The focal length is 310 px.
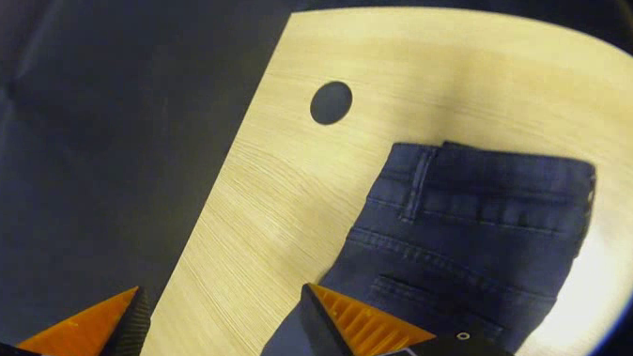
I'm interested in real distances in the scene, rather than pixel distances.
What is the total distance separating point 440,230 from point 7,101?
1.270 ft

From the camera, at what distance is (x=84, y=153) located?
9.63 inches

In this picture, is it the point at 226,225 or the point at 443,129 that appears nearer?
the point at 443,129

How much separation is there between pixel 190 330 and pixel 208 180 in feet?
0.864

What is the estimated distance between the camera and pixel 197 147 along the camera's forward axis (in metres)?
0.369

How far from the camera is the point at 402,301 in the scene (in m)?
0.205

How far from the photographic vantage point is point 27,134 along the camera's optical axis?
18.4 cm

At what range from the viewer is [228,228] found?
0.384 meters

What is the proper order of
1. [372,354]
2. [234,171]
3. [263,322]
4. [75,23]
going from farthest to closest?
[234,171], [263,322], [75,23], [372,354]

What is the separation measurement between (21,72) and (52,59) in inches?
1.37

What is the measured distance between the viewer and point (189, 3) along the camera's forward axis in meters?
0.269

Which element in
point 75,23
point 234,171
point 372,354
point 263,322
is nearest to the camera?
point 372,354

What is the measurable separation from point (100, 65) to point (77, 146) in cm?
10.1

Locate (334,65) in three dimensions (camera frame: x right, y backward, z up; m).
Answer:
(0.029, -0.339, 0.149)

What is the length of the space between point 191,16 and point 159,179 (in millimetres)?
236

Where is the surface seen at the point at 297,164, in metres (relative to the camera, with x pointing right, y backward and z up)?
(-0.021, -0.341, 0.017)

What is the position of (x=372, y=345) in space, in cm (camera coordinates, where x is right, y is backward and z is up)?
(2.6, -9.4, -6.7)

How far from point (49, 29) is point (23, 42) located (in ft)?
0.096

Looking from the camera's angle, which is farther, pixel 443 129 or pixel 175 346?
pixel 175 346

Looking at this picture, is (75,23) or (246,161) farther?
(246,161)

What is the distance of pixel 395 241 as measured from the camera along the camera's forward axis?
0.223 m

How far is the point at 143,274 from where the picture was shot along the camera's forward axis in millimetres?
382

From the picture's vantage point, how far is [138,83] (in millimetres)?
266
